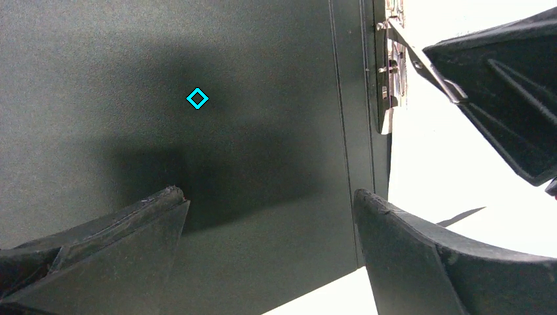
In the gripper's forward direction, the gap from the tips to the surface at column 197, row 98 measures 3.1 centimeters.
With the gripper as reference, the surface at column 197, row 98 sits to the left.
